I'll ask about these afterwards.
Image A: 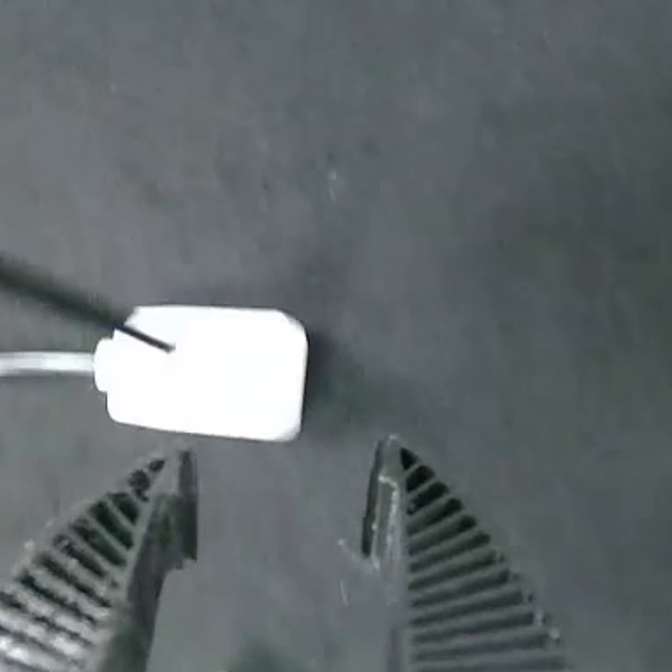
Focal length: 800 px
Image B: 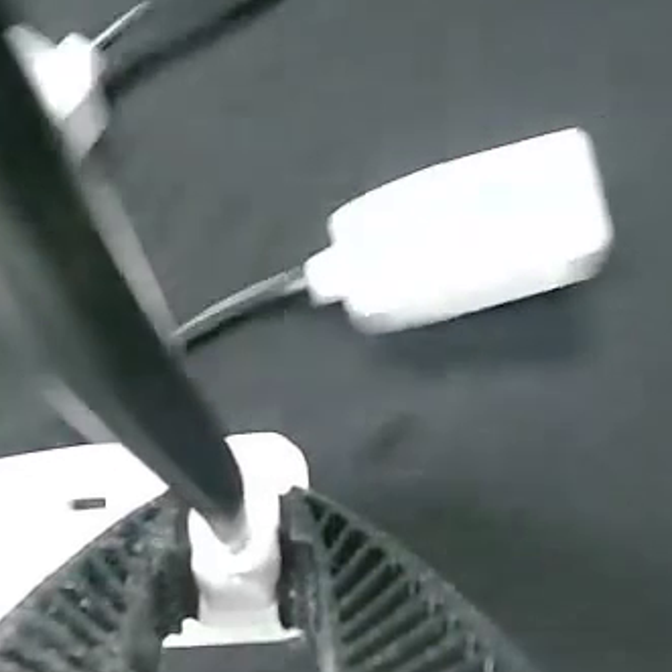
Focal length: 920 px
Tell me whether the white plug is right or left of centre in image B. right
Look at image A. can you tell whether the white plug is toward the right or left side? left
